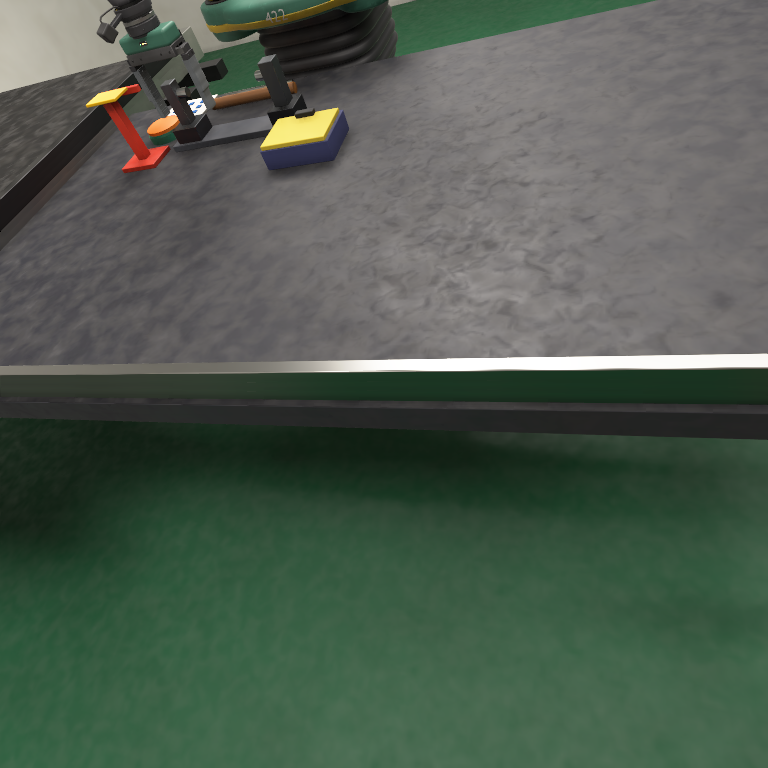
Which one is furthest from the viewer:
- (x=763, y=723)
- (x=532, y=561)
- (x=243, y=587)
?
(x=243, y=587)

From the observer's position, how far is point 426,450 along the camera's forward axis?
1668 mm

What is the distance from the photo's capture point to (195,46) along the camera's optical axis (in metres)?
1.988

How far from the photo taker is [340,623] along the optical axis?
4.622 feet

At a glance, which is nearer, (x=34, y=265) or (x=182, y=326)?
(x=182, y=326)

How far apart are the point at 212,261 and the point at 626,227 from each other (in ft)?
2.341

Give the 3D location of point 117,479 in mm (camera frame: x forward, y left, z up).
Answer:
(1946, 958, -343)

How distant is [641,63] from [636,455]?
940 millimetres

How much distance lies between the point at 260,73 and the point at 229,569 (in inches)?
51.76

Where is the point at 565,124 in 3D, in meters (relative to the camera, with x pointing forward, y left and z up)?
(0.986, -0.330, 0.472)

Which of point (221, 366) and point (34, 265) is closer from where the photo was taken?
point (221, 366)

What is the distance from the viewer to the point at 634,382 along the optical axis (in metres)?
0.567

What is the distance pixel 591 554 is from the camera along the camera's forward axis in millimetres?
1347

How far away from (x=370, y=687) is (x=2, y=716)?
1.064m

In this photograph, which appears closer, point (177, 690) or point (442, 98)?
point (442, 98)

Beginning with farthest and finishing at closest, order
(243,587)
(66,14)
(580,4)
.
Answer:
1. (66,14)
2. (580,4)
3. (243,587)

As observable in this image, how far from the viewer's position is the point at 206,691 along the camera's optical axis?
1.393 meters

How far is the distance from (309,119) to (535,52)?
20.67 inches

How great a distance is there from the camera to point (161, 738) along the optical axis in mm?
1351

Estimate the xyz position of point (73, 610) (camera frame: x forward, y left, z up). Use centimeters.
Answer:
(165.3, 94.8, -69.1)

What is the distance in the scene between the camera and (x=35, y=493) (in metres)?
2.014

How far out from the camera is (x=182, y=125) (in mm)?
1366

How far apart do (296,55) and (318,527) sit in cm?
133.9
